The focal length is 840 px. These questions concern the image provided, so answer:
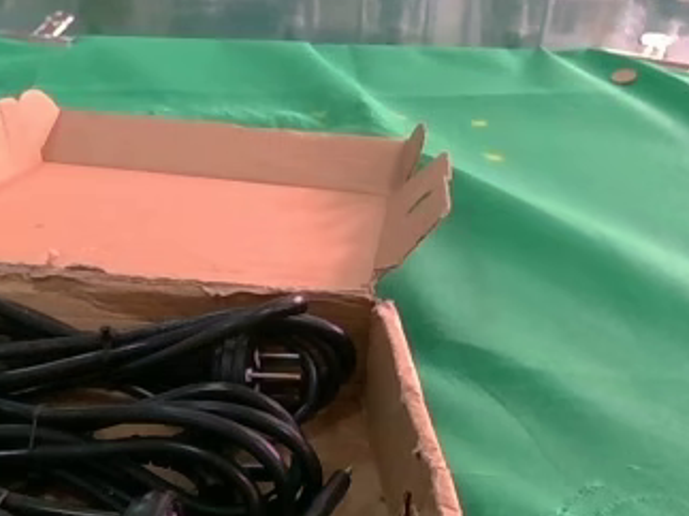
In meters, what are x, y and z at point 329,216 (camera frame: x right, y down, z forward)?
(-0.009, -0.023, 0.456)

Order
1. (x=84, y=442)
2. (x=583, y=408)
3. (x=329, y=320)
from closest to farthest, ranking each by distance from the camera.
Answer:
(x=84, y=442), (x=329, y=320), (x=583, y=408)

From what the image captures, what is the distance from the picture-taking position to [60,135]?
524mm

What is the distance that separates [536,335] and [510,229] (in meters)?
0.091

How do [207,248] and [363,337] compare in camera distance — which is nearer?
[363,337]

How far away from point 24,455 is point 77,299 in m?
0.087

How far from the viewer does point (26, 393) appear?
315 mm

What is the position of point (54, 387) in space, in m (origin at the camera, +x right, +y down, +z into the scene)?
(-0.112, 0.050, 0.313)

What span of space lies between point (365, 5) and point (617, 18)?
863 millimetres

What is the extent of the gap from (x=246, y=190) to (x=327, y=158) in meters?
0.053

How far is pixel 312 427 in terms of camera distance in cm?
33.2

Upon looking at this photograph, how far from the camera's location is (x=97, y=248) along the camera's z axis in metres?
0.398

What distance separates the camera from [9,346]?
315 mm

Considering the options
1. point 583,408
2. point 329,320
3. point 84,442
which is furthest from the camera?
point 583,408

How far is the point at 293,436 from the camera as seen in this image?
28.5 centimetres

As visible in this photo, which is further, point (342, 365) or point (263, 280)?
point (263, 280)

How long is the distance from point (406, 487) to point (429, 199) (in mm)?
155

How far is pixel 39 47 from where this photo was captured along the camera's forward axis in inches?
26.71

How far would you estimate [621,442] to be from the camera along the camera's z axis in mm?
343

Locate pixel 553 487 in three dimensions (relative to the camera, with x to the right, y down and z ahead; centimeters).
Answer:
(7.6, 8.4, 32.0)

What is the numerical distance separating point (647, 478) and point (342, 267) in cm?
15.3

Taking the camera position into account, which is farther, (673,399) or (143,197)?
(143,197)

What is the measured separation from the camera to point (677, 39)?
9.389 ft
